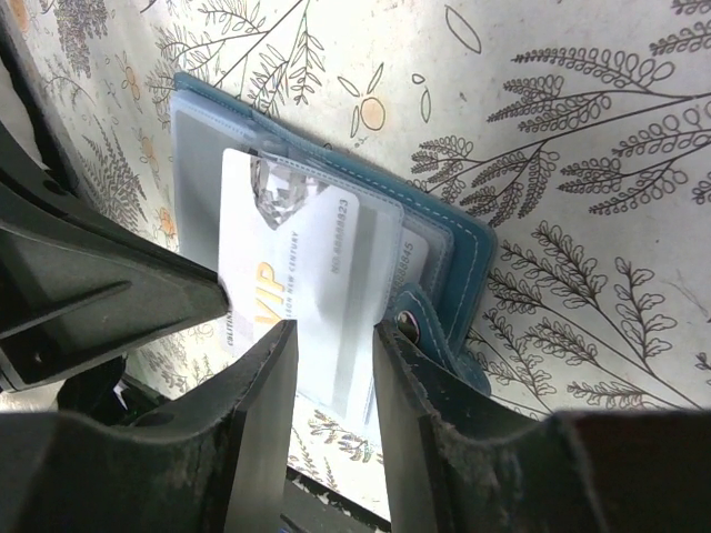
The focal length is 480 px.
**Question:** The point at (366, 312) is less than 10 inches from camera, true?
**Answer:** Yes

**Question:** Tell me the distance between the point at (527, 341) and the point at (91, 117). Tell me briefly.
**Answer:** I get 12.0 inches.

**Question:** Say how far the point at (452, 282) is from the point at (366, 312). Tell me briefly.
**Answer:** Best guess: 1.3 inches.

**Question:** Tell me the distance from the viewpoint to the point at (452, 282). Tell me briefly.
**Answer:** It's roughly 5.2 inches from the lens.

